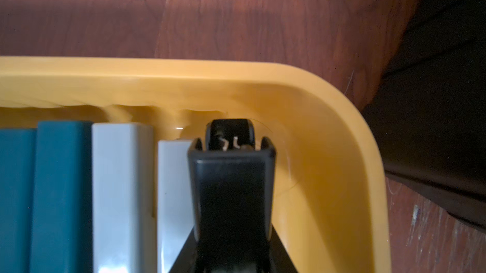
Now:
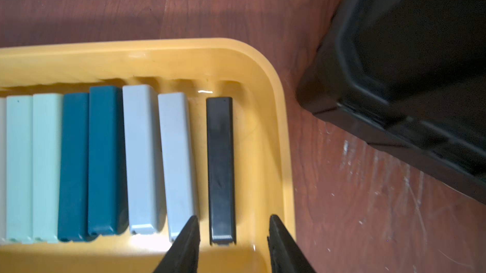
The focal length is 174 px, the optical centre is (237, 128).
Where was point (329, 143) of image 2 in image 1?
[392, 207]
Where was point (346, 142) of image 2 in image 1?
[416, 207]
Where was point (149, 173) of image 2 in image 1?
[132, 262]
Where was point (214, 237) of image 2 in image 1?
out of view
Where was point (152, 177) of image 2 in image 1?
[136, 267]
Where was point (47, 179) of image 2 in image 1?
out of view
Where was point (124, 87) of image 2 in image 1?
[95, 126]
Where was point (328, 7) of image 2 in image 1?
[398, 14]
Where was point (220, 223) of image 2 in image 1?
out of view
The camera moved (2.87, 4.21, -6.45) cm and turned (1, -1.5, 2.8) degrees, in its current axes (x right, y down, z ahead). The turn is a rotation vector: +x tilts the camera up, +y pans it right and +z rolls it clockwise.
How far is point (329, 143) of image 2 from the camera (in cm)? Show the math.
Same point in image 1: (392, 207)
Lens distortion: small, but non-square pixels can throw off triangulation
Depth ≈ 20.7 cm
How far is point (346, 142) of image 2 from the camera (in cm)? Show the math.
Same point in image 1: (416, 207)
Lens distortion: small, but non-square pixels can throw off triangulation
Depth ≈ 20.7 cm
